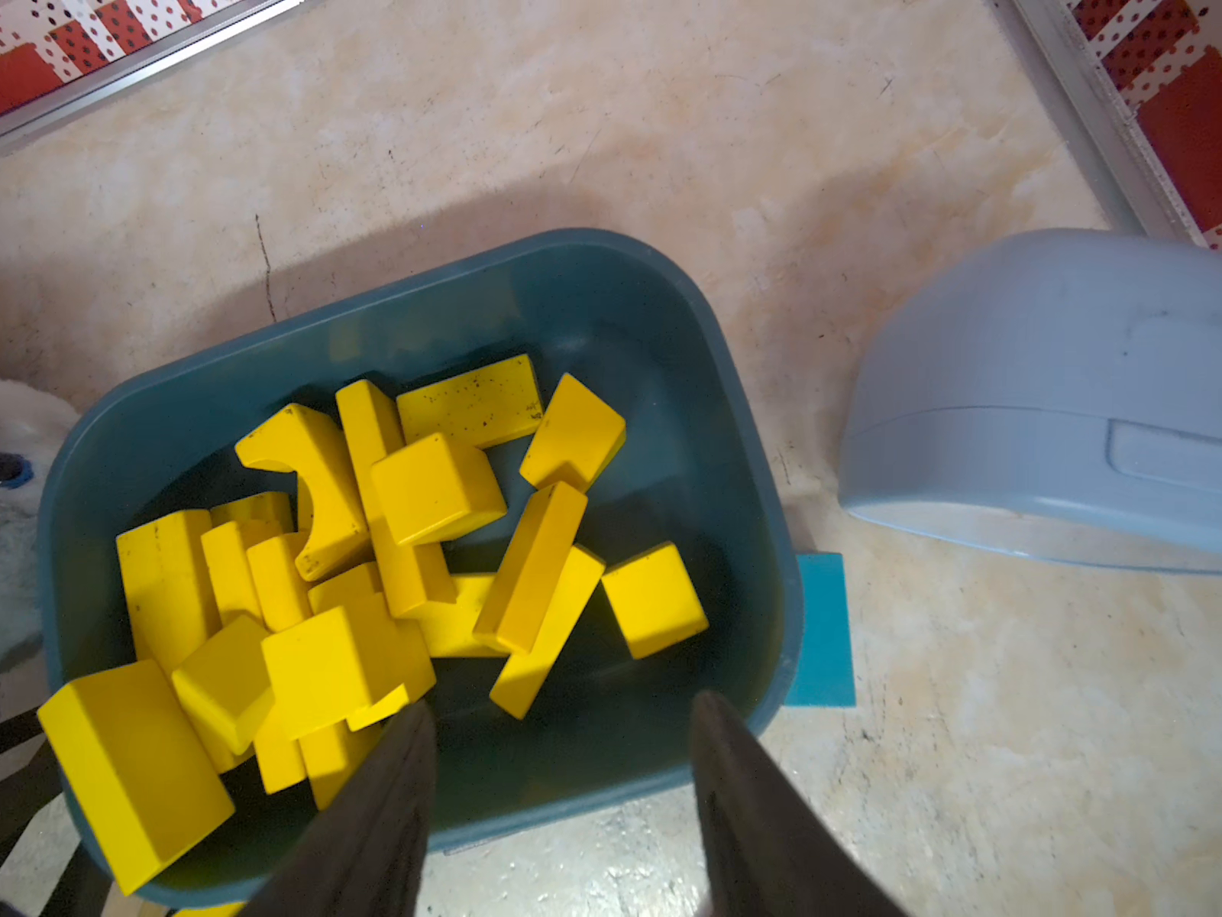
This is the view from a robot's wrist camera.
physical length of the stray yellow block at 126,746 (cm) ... 6.0
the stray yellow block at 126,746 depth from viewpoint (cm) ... 16.2
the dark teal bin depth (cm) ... 19.7
